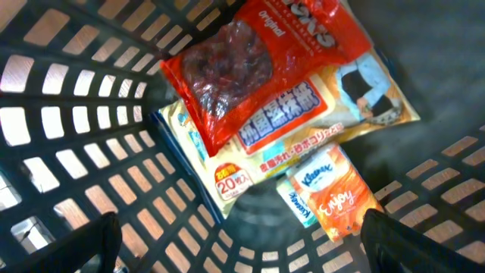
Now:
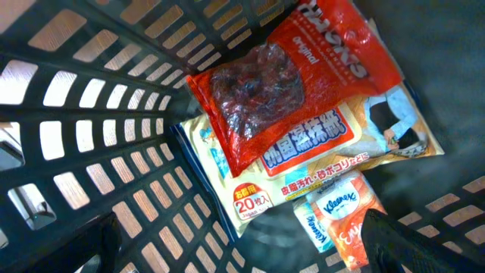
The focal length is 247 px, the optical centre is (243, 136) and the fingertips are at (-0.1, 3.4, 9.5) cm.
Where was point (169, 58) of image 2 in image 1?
[134, 42]
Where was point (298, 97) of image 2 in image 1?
[267, 71]
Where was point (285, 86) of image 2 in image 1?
[253, 61]
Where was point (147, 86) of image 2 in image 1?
[117, 72]
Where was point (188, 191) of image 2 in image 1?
[170, 176]
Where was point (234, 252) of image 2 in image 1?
[221, 233]
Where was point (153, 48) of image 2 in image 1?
[114, 31]
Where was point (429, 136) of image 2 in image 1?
[403, 102]
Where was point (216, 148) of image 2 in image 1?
[194, 130]
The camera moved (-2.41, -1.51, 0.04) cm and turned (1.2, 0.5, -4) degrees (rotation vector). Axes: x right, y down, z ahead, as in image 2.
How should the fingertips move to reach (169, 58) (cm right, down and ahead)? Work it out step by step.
Match in image 1: (134, 42)
Lens distortion: small
Corrected for the turn = (134, 42) rotated by (-1.2, -0.5, 4) degrees = (139, 40)
Parallax in x = 139 - 169 = -30 px
Pixels from centre = 139 - 243 = -104 px
Depth = (focal length * move right - pixels from centre * move ahead) / parallax = (247 * (-2.41) - (-104) * 0.04) / (-30) = (-595.27 - (-4.16)) / (-30) = -591.11 / (-30) = 19.7 cm
Right of the camera = (x - centre x) * depth / focal length = (169 - 243) * 19.7 / 247 = -5.9 cm
Down from the camera = (y - centre y) * depth / focal length = (58 - 136) * 19.7 / 247 = -6.2 cm
From the fingertips = (right, down, depth) - fingertips = (-5.9, -6.2, 19.7) - (-0.1, 3.4, 9.5) = (-5.8, -9.6, 10.2) cm
Between the fingers? no
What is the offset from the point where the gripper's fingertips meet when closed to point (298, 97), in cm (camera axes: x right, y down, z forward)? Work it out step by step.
Match in image 1: (267, 71)
Lens distortion: small
Corrected for the turn = (267, 71) rotated by (-1.2, -0.5, 4) degrees = (269, 78)
Parallax in x = 269 - 298 = -29 px
Pixels from centre = 269 - 243 = 26 px
Depth = (focal length * move right - pixels from centre * move ahead) / parallax = (247 * (-2.41) - 26 * 0.04) / (-29) = (-595.27 - 1.04) / (-29) = -596.31 / (-29) = 20.6 cm
Right of the camera = (x - centre x) * depth / focal length = (298 - 243) * 20.6 / 247 = 4.6 cm
Down from the camera = (y - centre y) * depth / focal length = (97 - 136) * 20.6 / 247 = -3.3 cm
From the fingertips = (right, down, depth) - fingertips = (4.6, -3.3, 20.6) - (-0.1, 3.4, 9.5) = (4.7, -6.7, 11.1) cm
Between the fingers? no
